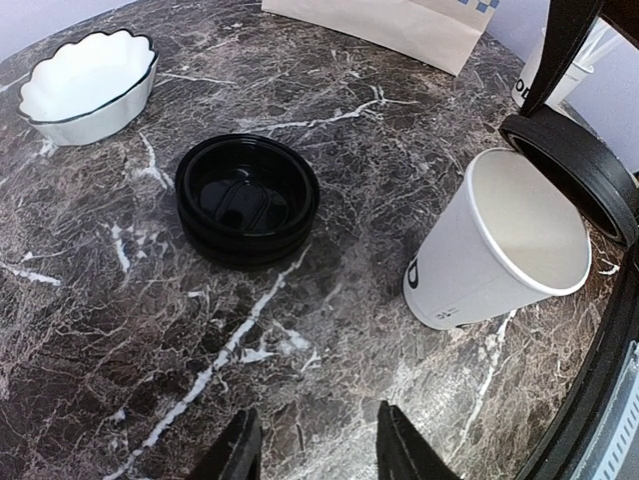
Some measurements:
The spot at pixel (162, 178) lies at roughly 24.8 centimeters from the camera.
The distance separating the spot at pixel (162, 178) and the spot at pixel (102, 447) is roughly 19.8 centimeters.
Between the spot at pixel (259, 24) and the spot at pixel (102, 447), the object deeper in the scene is the spot at pixel (259, 24).
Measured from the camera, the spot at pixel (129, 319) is 19.8 centimeters away.
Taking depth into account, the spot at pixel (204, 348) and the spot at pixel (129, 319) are 5.4 centimeters apart.
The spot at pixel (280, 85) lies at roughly 31.8 centimeters from the camera.
